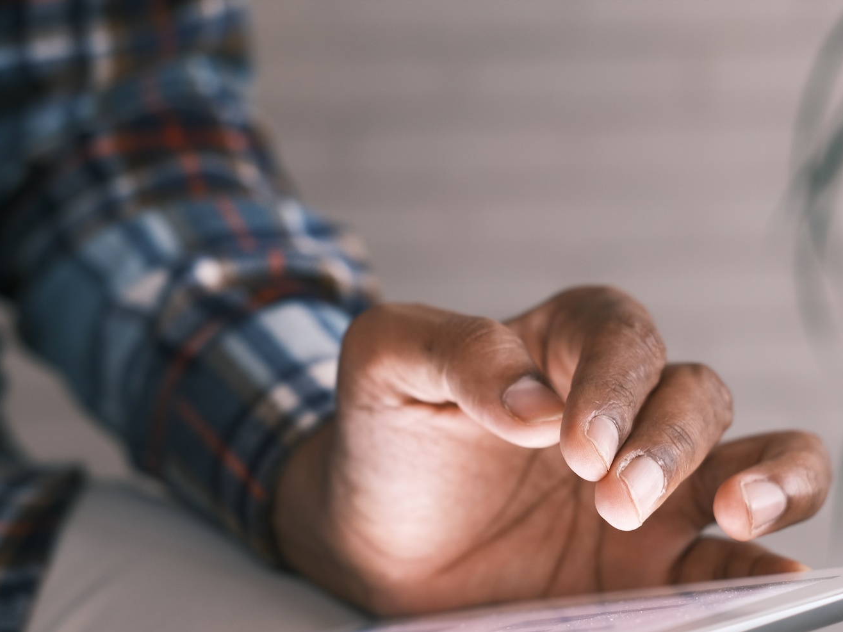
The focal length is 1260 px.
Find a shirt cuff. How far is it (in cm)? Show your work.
Location: (241, 409)
Opposite edges: (192, 502), (302, 297)
Size in pixels = sqrt((302 - 192)^2 + (502 - 297)^2) = 233 px
Physical size ≈ 8.0 cm
Depth = focal length * physical size / size in pixels = 1260 * 8.0 / 233 = 43.3 cm
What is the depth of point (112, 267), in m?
0.473
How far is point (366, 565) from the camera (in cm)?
38.0
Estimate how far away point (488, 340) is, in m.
0.319
